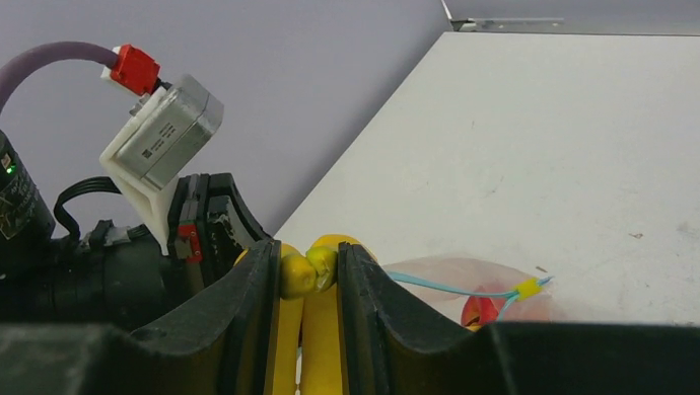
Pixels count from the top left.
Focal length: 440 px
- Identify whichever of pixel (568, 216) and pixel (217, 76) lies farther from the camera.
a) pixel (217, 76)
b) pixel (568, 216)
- a) pixel (217, 76)
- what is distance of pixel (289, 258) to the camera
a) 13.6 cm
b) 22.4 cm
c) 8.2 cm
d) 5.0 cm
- a) 13.6 cm
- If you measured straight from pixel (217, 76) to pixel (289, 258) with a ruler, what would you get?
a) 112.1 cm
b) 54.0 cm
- b) 54.0 cm
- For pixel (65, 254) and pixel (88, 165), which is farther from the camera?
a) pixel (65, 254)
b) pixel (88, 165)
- b) pixel (88, 165)
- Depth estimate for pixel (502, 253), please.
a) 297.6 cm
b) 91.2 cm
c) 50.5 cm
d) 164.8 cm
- c) 50.5 cm
